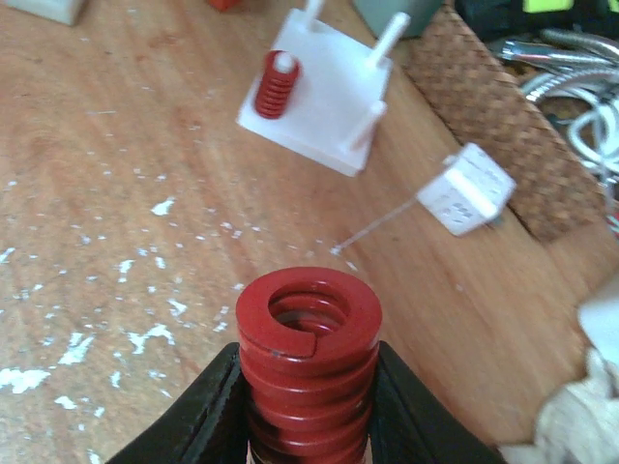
<question>Is the large spring at 308,362 or the wicker basket at 493,116 the nearer one? Use a full sentence.</question>
<answer>Of the large spring at 308,362 and the wicker basket at 493,116, the shallower in depth is the large spring.</answer>
<question>Could you estimate how far point 589,428 is from the camera? A rough figure will do. Use a full sentence.</question>
<answer>The distance between the lens and point 589,428 is 333 mm.</answer>
<question>What's the depth to the white fixture at 319,92? A rough figure will do. Use a full sentence.</question>
<answer>The white fixture at 319,92 sits 361 mm from the camera.</answer>
<question>Can you tell how far the smaller red spring at 276,86 is from the camera? A rough figure will do. Use a full sentence.</question>
<answer>Along the camera's viewing axis, the smaller red spring at 276,86 is 292 mm out.</answer>
<question>i need the depth for the white cube adapter at 471,188
A rough figure will do. Use a full sentence.</question>
<answer>From the lens, the white cube adapter at 471,188 is about 323 mm away.</answer>
<question>What is the range offset of point 331,17 behind point 227,367? A rough figure will do. Use a full sentence.</question>
<answer>Along the optical axis, point 331,17 lies beyond point 227,367 by 353 mm.</answer>
